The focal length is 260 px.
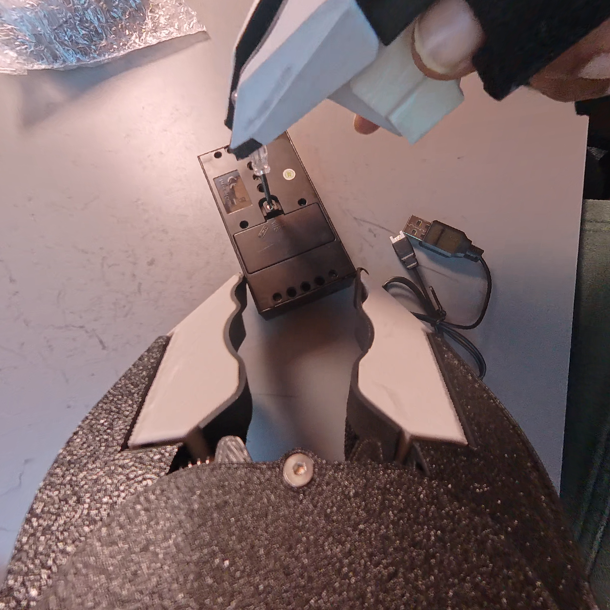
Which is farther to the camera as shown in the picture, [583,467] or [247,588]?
[583,467]

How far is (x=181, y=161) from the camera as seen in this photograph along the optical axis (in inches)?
7.21

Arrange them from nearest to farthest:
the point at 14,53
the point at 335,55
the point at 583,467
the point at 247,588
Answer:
the point at 247,588 < the point at 335,55 < the point at 583,467 < the point at 14,53

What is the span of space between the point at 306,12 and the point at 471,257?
146mm

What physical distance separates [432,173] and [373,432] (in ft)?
0.586

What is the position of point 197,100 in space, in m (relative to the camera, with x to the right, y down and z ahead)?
(-0.080, -0.151, 0.194)

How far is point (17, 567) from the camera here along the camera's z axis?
41 millimetres

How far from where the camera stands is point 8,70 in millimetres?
174

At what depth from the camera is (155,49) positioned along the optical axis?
20.4cm

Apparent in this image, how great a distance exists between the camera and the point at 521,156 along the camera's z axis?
18.2 centimetres

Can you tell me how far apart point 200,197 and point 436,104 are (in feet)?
0.479

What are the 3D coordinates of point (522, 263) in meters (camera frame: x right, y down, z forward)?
(0.136, -0.026, 0.166)

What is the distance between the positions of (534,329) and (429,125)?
0.137 metres

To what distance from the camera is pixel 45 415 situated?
0.148 metres

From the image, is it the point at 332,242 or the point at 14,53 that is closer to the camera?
the point at 332,242

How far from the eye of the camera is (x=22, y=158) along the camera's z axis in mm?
183

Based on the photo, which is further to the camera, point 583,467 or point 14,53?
point 14,53

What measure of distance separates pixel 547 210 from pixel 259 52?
19.8cm

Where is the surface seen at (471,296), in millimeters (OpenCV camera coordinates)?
(102, -5, 162)

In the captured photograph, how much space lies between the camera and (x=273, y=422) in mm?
147

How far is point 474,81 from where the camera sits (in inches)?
7.71

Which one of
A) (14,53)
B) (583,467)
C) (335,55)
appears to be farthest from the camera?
(14,53)

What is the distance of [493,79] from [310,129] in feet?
0.491
